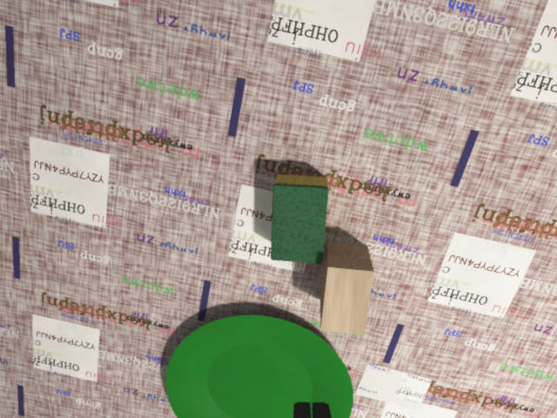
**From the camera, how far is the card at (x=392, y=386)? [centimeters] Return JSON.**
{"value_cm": 54.3}

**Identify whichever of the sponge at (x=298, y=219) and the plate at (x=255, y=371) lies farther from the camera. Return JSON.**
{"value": "plate"}

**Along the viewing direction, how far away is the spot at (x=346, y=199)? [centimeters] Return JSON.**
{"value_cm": 45.9}

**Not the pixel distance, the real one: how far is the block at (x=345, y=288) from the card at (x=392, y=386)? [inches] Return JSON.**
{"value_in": 8.0}

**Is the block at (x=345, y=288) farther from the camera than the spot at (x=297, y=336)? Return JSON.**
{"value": false}

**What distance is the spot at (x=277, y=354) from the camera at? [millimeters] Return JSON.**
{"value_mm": 538}

